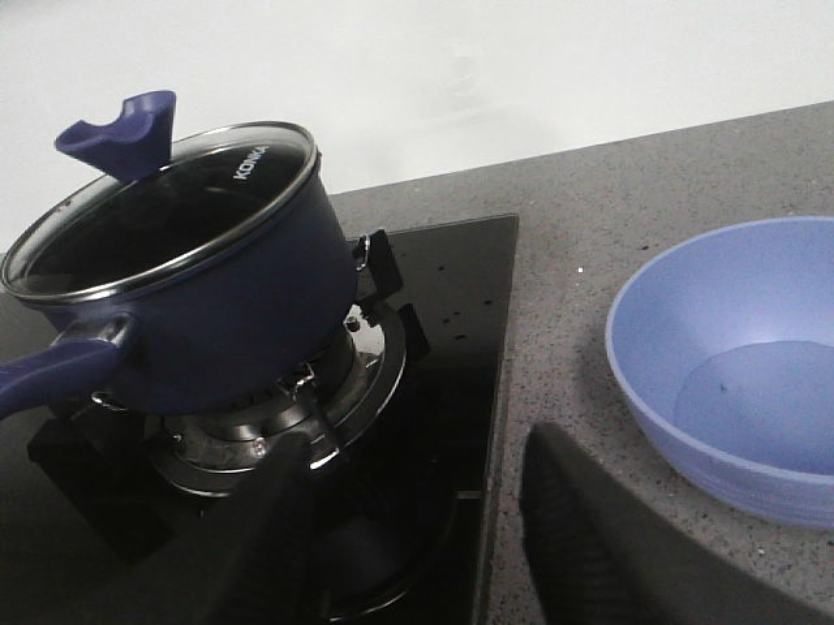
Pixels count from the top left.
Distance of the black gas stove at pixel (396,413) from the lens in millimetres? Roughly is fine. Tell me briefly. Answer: Approximately 377 millimeters.
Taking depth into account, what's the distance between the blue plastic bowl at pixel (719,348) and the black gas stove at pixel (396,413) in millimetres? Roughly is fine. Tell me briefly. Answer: ~179 millimeters
